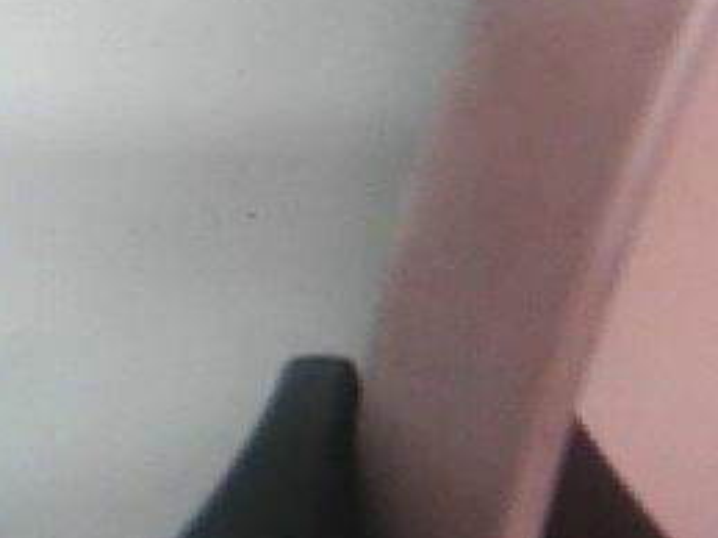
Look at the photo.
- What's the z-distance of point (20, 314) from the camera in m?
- About 0.21 meters.
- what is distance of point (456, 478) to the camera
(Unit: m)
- About 0.09 meters.
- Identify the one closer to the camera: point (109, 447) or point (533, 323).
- Point (533, 323).
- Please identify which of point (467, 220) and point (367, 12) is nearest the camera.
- Point (467, 220).
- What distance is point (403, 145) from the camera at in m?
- About 0.23 meters.
